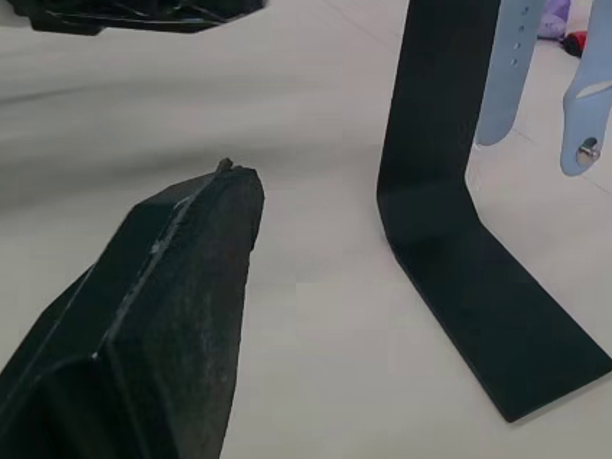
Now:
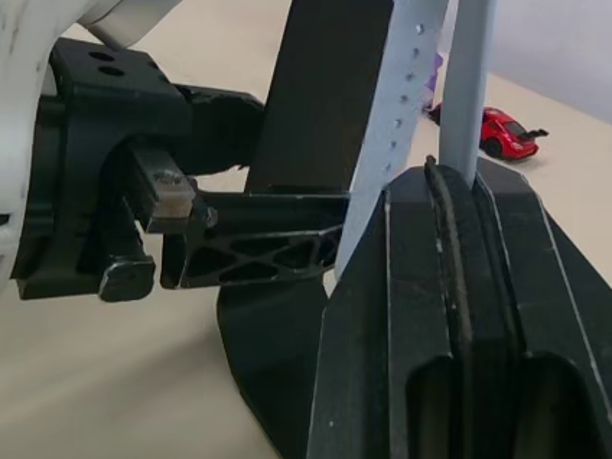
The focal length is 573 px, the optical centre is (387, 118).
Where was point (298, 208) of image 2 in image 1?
moved
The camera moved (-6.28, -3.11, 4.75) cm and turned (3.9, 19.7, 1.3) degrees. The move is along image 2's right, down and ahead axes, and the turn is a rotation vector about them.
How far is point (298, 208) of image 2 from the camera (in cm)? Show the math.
Same point in image 1: it moved, so can't triangulate
Depth ≈ 14.8 cm
